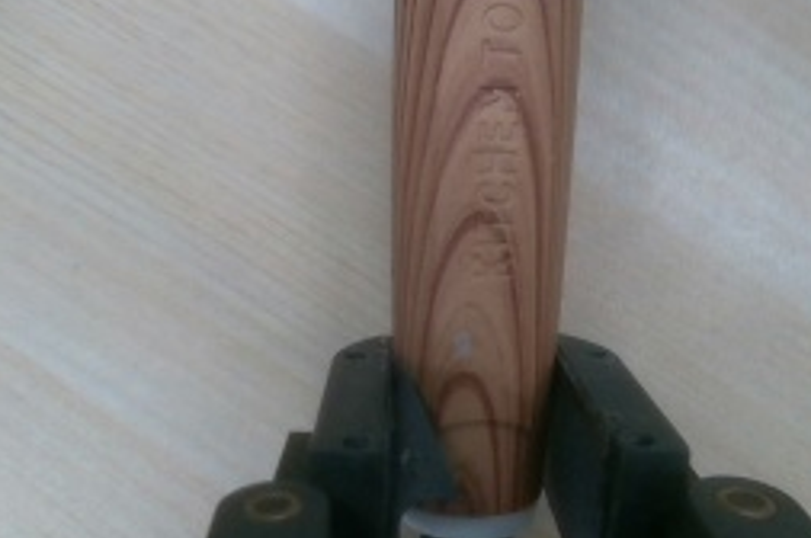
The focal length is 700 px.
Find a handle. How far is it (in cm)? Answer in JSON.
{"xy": [488, 14], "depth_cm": 7.7}
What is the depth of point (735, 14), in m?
0.113
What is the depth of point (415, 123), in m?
0.083
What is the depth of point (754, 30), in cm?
11.3
